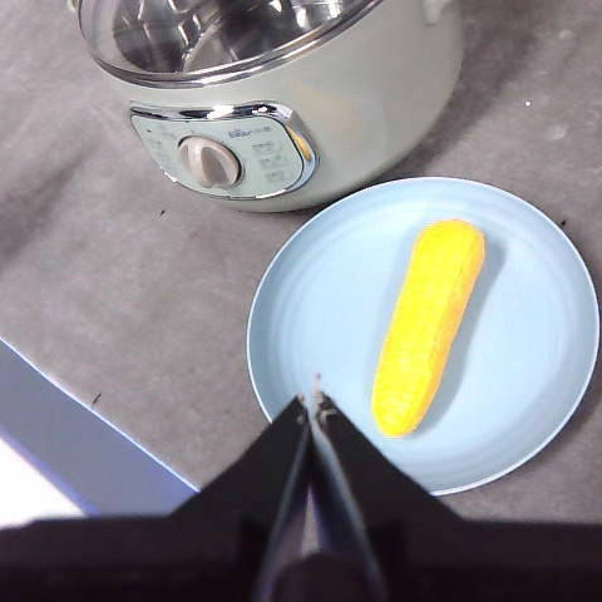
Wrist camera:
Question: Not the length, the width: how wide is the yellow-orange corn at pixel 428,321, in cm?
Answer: 3.8 cm wide.

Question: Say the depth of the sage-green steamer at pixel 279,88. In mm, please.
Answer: 310 mm, roughly.

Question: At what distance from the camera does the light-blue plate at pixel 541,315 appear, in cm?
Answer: Close to 32.6 cm.

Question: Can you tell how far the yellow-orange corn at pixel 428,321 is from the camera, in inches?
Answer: Estimated at 12.1 in.

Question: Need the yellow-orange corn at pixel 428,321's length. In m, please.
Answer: I'd say 0.130 m.

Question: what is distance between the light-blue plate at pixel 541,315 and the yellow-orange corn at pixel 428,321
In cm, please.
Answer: Close to 7.1 cm.

